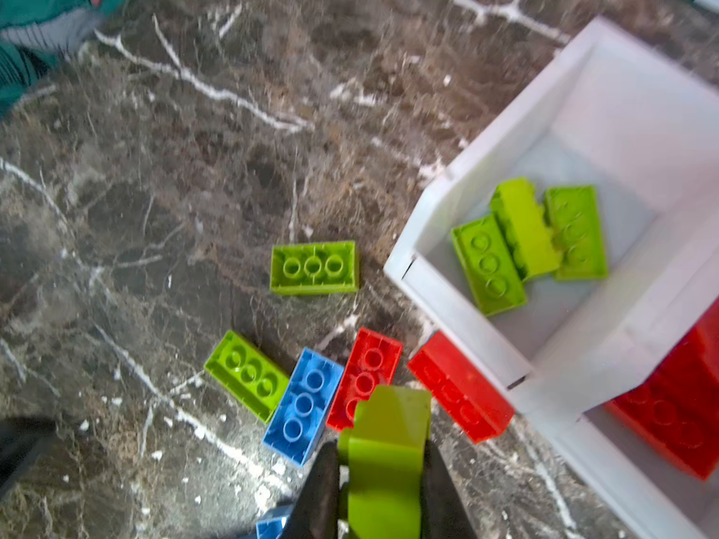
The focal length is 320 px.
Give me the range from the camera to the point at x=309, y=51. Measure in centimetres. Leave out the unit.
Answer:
31.3
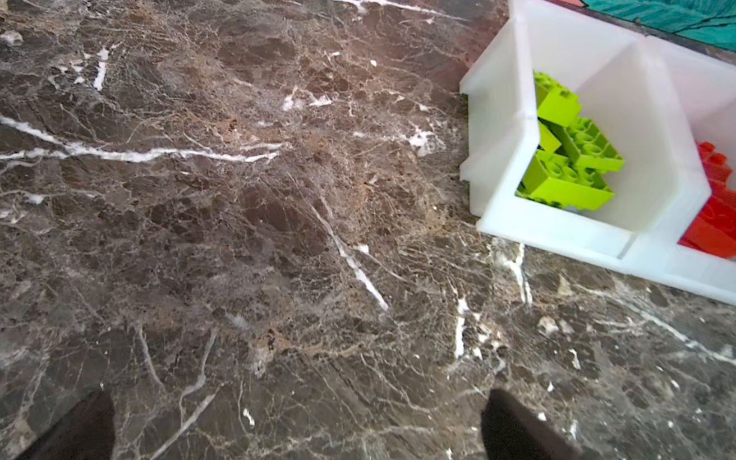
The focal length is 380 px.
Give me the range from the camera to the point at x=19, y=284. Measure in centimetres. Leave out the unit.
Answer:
19.0
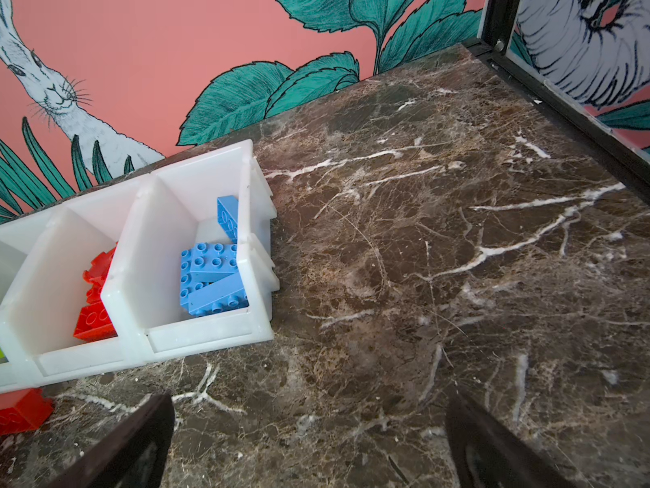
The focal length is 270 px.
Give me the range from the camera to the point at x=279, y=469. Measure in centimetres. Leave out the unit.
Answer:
19.0
